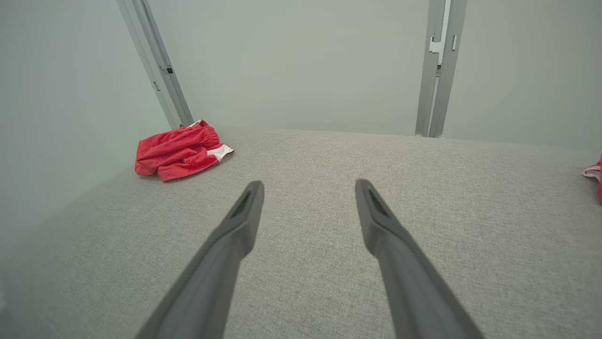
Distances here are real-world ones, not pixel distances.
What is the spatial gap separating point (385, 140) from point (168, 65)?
0.965 metres

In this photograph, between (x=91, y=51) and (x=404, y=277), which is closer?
(x=404, y=277)

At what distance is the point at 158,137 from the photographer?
48.8 cm

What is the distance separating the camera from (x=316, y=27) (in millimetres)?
670

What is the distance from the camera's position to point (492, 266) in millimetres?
194

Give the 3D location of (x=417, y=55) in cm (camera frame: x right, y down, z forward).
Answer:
(30.8, -29.8, 60.4)

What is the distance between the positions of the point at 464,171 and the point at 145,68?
3.391 ft

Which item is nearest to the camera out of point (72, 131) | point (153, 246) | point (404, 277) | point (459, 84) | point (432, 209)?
point (404, 277)

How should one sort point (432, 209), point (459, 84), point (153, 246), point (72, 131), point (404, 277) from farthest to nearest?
point (72, 131), point (459, 84), point (153, 246), point (432, 209), point (404, 277)

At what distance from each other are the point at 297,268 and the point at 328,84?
0.642 meters

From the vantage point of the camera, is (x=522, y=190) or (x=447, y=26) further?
(x=447, y=26)

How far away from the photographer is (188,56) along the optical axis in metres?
0.912

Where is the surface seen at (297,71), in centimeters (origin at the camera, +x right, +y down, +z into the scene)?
(-1.1, -31.9, 76.5)

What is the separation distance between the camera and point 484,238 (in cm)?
21.6

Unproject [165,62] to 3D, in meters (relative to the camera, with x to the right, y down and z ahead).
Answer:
(-0.559, -0.437, 0.944)

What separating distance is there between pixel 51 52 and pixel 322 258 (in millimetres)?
902

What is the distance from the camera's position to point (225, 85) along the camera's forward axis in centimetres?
91.4

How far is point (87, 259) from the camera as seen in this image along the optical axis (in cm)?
28.8

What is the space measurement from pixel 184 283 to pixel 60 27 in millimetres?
947

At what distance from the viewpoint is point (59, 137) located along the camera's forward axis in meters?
0.643

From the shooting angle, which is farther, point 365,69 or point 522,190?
point 365,69

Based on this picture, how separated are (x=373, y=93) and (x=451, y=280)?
23.98 inches

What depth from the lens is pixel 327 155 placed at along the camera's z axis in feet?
1.290
